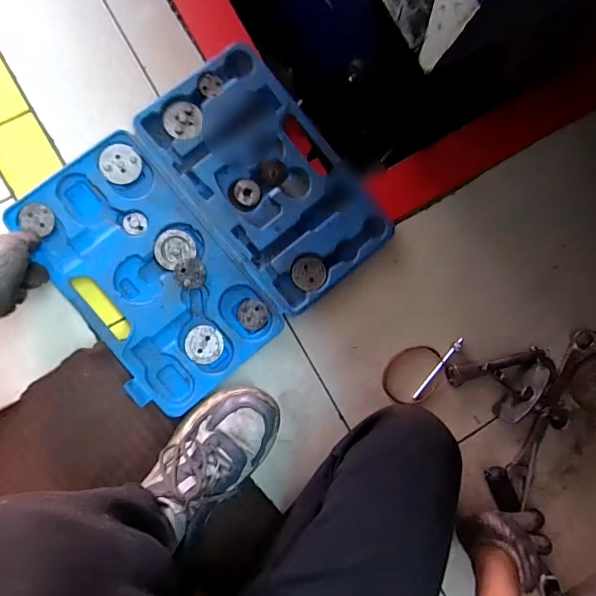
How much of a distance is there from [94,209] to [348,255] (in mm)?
343

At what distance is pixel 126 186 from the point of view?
551 millimetres

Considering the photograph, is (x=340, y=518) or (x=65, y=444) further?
(x=65, y=444)

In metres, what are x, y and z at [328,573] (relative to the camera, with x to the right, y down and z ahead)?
(0.031, 0.275, 0.413)

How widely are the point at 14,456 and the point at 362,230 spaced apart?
532 mm

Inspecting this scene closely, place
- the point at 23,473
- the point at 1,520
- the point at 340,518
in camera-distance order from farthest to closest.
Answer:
1. the point at 23,473
2. the point at 340,518
3. the point at 1,520

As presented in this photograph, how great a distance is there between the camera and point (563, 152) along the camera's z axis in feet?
2.508

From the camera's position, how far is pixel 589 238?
0.718m

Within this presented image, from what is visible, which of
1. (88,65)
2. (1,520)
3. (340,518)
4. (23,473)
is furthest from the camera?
(88,65)

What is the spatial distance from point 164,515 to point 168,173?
412 millimetres

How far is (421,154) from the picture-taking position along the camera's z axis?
1.924 ft

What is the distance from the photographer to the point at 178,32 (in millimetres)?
575

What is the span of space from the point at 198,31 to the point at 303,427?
573mm

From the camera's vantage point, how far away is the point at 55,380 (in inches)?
21.04

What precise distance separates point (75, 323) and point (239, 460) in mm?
283

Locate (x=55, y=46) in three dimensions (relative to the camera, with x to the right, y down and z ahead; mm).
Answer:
(-334, -345, 570)

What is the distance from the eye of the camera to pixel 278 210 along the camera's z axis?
1.856ft

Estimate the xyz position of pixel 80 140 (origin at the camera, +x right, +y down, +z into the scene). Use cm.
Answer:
(-29.7, -21.5, 56.7)

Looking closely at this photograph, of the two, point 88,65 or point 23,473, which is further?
point 88,65

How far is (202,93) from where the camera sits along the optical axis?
56.0 cm

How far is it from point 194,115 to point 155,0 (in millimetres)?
174

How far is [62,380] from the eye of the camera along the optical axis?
0.536 meters
